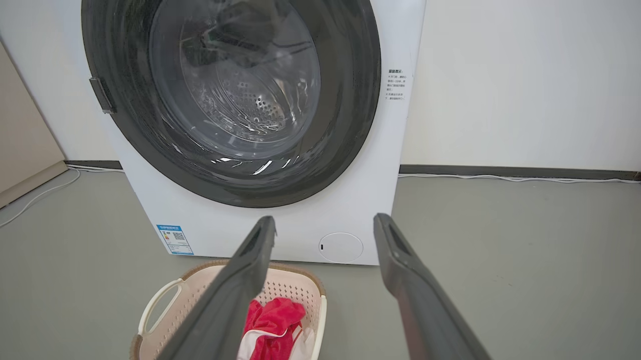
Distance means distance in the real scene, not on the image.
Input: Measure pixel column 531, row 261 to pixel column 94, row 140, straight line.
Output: 1707 mm
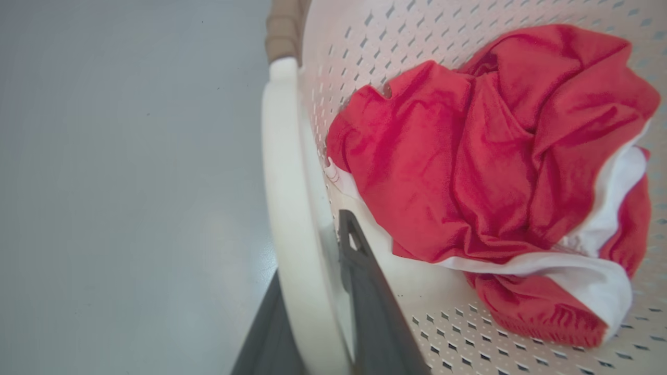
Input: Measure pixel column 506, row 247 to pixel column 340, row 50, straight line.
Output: 161 mm
